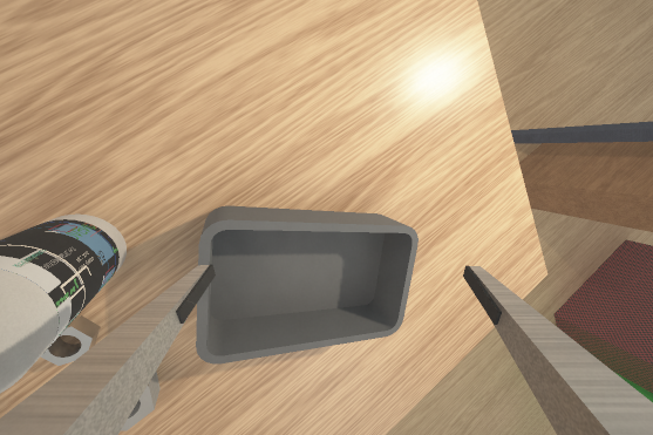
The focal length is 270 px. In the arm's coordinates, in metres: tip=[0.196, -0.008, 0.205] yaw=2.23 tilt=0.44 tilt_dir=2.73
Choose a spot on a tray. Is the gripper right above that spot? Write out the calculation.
Tray: at (300, 280)
Where the gripper would land: (279, 205)
Error right in the image ≈ 0.015 m
Error up in the image ≈ -0.072 m
Image right, in the arm's axes = (cos(yaw), sin(yaw)) = (cos(2.23), sin(2.23)) = (-0.612, 0.790)
Image up, in the arm's axes = (-sin(yaw), cos(yaw)) = (-0.790, -0.612)
Move = error right × image right + error up × image up = 0.015 × (-0.612, 0.790) + (-0.072) × (-0.790, -0.612) = (0.048, 0.056) m
Goal = tip + move = (0.196, -0.008) + (0.048, 0.056) = (0.244, 0.048) m
Distance to move = √(0.048² + 0.056²) = 0.074 m
Lined up (within 0.02 m)? 0.074 ≥ 0.02, so no
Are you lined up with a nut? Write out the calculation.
Nut: at (73, 349)
Where the gripper would land: (279, 205)
Error right in the image ≈ -0.148 m
Error up in the image ≈ -0.090 m
Image right, in the arm's axes = (cos(yaw), sin(yaw)) = (cos(2.23), sin(2.23)) = (-0.612, 0.790)
Image up, in the arm's axes = (-sin(yaw), cos(yaw)) = (-0.790, -0.612)
Move = error right × image right + error up × image up = -0.148 × (-0.612, 0.790) + (-0.090) × (-0.790, -0.612) = (0.162, -0.062) m
Goal = tip + move = (0.196, -0.008) + (0.162, -0.062) = (0.358, -0.070) m
Distance to move = √(0.162² + (-0.062)²) = 0.173 m
Lined up (within 0.02 m)? 0.173 ≥ 0.02, so no
